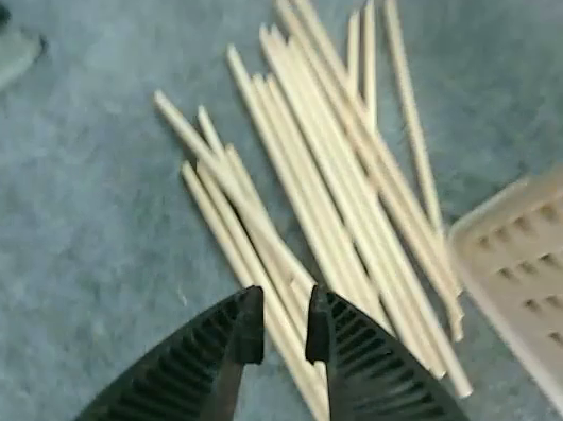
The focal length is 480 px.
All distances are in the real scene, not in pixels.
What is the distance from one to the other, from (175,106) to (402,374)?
7.40 inches

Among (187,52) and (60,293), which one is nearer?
(60,293)

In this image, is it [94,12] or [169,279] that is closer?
[169,279]

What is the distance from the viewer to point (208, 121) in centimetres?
23.9

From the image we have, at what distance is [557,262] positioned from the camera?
0.534 ft

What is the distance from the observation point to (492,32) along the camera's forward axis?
27.5cm

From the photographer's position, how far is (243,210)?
0.735 feet

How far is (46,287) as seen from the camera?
0.688ft

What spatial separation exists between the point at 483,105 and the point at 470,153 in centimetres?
3.1

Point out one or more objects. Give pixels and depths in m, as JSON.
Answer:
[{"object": "basket", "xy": [550, 262], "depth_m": 0.166}, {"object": "chopsticks", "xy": [317, 210], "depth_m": 0.224}]

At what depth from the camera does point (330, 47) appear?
0.26 metres

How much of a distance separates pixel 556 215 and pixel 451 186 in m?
0.09

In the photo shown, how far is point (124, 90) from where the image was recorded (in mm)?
243

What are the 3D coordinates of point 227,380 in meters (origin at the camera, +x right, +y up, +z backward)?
(-0.011, -0.035, -0.100)

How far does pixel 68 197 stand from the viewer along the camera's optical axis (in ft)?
0.73

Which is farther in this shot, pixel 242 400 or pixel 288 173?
pixel 288 173

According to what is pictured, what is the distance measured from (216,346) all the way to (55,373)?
13.1 cm

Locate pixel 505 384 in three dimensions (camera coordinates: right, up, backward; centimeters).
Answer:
(10.0, -7.8, -21.3)
